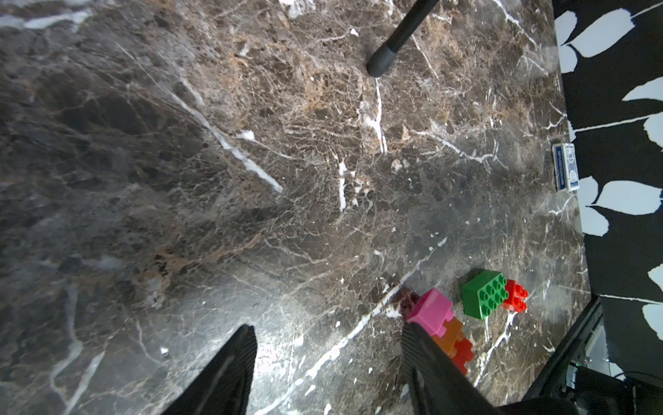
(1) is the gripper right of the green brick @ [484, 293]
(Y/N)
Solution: N
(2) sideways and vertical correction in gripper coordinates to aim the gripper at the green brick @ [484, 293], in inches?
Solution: Go 7.1 in to the right and 4.6 in down.
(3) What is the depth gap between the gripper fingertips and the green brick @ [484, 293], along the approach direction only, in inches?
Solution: Around 5.0 in to go.
